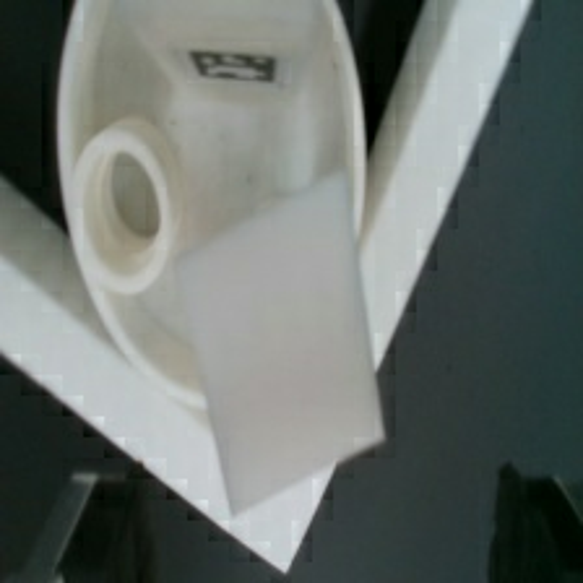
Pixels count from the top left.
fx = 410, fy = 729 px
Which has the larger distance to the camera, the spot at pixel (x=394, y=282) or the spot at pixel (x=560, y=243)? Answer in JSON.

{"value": "spot at pixel (x=560, y=243)"}

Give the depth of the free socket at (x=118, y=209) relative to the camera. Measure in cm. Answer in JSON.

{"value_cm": 16.3}

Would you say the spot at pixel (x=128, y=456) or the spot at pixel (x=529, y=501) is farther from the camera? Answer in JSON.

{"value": "spot at pixel (x=128, y=456)"}

